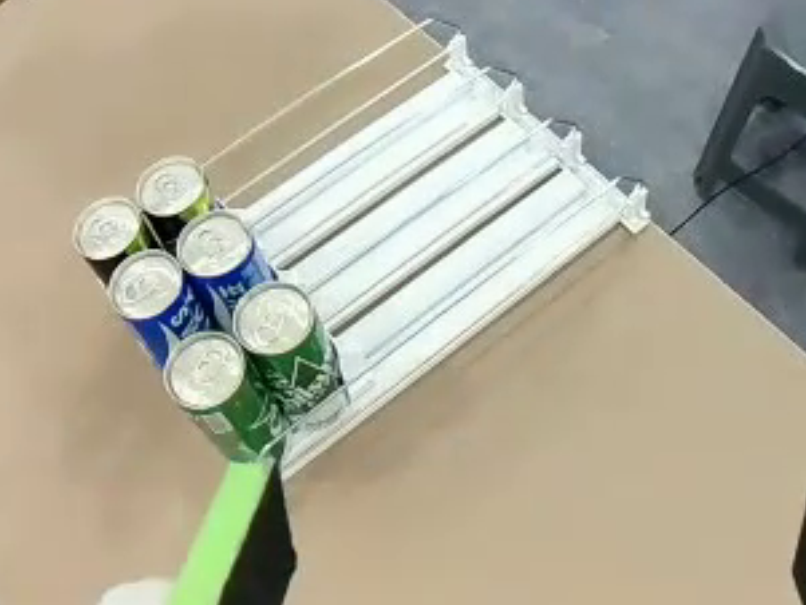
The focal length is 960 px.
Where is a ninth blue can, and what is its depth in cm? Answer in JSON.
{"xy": [223, 258], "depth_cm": 60.7}
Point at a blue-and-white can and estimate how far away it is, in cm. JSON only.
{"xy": [151, 293], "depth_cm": 59.1}
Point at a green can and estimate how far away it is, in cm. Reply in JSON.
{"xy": [212, 384], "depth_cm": 55.9}
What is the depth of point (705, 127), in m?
1.979
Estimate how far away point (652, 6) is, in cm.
216.8
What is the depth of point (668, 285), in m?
0.753
